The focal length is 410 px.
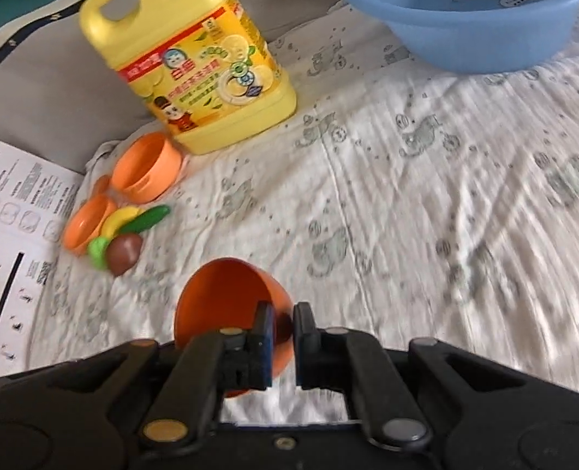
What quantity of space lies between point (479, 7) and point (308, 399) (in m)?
0.42

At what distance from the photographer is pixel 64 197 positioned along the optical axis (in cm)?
65.9

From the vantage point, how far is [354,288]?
0.941 feet

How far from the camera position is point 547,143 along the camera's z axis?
0.846 ft

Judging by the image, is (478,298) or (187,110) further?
(187,110)

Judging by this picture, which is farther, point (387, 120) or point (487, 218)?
point (387, 120)

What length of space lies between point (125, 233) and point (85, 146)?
0.33 m

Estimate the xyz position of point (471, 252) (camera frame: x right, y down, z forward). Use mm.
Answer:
(123, 13, 255)

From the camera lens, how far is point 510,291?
22.7 cm

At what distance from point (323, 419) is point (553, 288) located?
16.7cm

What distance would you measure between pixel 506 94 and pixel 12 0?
686mm

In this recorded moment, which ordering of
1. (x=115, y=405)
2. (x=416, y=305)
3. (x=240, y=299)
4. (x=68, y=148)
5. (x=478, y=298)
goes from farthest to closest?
(x=68, y=148)
(x=416, y=305)
(x=478, y=298)
(x=240, y=299)
(x=115, y=405)

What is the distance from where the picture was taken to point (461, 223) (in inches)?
10.56

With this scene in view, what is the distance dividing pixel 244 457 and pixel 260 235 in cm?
30.4

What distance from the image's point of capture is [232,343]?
98mm

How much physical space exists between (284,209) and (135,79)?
0.679 ft

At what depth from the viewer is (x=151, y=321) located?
36.6cm

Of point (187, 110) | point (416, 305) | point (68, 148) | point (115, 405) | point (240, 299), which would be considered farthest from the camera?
point (68, 148)

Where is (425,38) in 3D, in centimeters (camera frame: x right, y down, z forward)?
(11.6, -16.4, 30.0)

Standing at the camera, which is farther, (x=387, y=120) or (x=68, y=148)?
(x=68, y=148)

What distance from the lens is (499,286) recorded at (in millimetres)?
233

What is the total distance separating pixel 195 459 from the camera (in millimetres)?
52

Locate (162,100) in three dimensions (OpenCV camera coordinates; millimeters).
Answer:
(-135, -142, 399)
